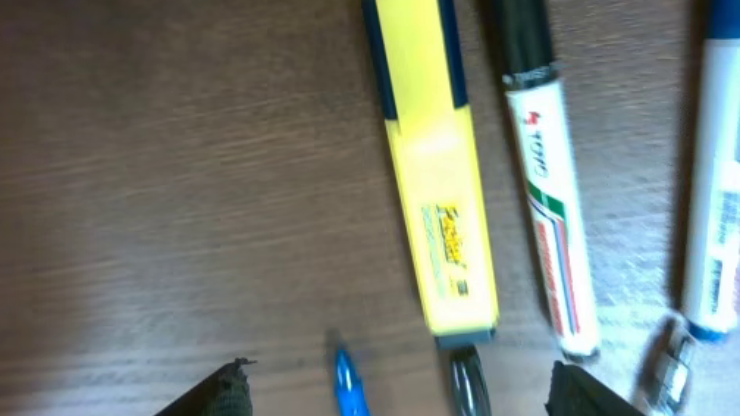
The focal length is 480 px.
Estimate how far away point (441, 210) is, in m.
0.147
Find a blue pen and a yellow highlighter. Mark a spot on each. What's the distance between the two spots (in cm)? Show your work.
Blue pen: at (712, 280), depth ~ 15.2 cm
Yellow highlighter: at (410, 9), depth ~ 12.2 cm
Gap across the image ~ 12.2 cm
Depth gap = 15.2 - 12.2 = 3.0 cm
Straight-line distance = sqrt(gap across the image**2 + depth gap**2) = sqrt(12.2**2 + 3.0**2) = 12.6 cm
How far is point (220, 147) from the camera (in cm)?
15.5
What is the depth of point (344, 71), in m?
0.144
